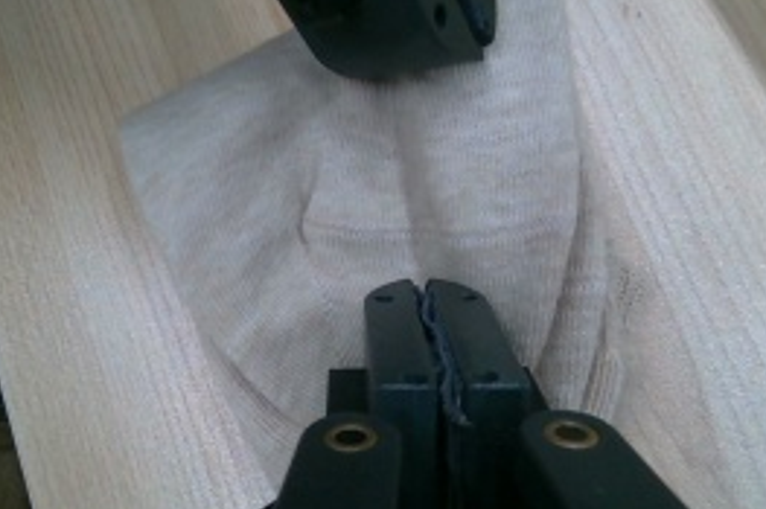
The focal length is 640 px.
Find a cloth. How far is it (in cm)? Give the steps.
Pixel: (330, 184)
Edge pixels: (173, 272), (587, 188)
Span in the image = √((587 − 173)² + (272 − 188)²) = 422 px
Actual span ≈ 8.6 cm
Depth = focal length × actual span ÷ span in the image = 640 × 8.6 ÷ 422 = 13.0 cm
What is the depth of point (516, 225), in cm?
11.2
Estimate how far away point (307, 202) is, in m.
0.121
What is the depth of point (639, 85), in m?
0.131
